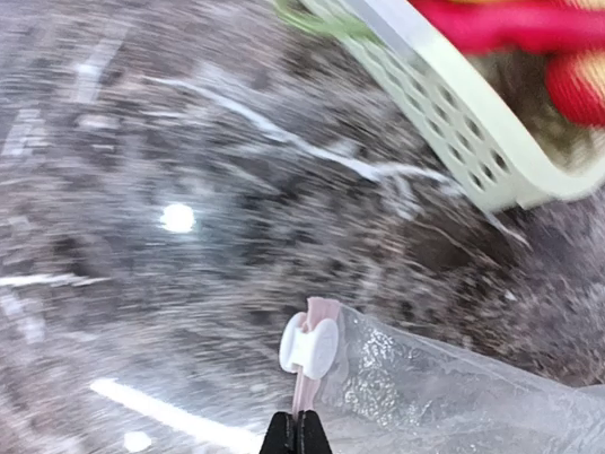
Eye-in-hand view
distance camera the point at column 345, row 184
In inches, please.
7.3 inches
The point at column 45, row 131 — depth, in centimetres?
21.6 centimetres
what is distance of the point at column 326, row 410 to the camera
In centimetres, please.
17.3 centimetres
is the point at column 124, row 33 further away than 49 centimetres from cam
no
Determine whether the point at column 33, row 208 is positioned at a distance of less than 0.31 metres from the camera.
yes
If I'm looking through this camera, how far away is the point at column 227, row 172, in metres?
0.193 metres
